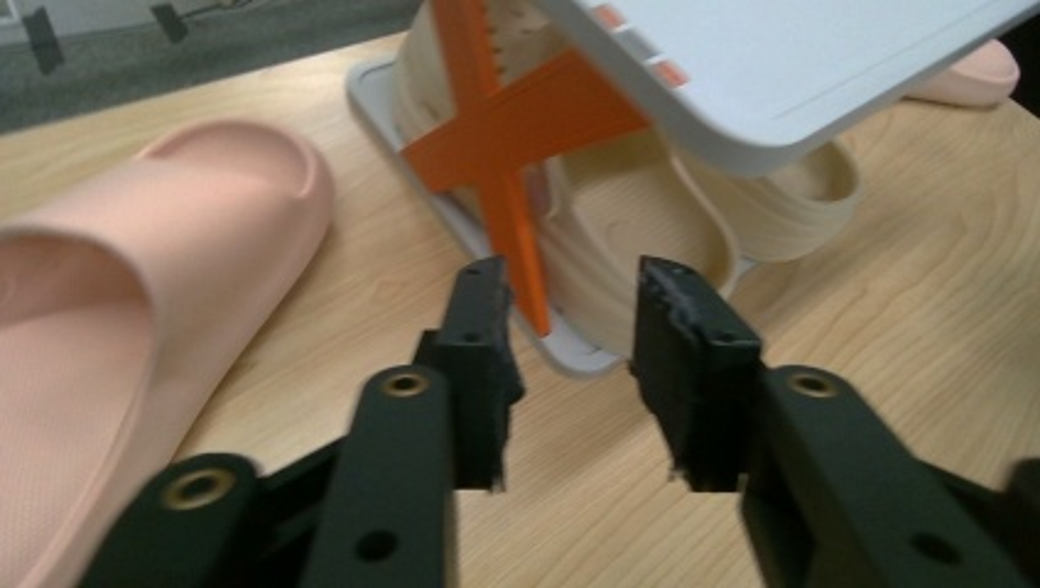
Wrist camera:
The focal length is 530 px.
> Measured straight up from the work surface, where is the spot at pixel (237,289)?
About 3.9 cm.
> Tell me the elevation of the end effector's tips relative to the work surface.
About 16.3 cm.
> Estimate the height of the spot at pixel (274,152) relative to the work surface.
About 3.3 cm.
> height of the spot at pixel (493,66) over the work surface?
About 12.0 cm.
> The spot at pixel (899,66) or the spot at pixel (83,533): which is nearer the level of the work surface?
The spot at pixel (83,533).
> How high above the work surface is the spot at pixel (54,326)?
About 0.0 cm.
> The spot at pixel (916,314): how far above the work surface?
About 0.0 cm.
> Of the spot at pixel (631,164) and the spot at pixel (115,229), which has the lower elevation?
The spot at pixel (631,164).
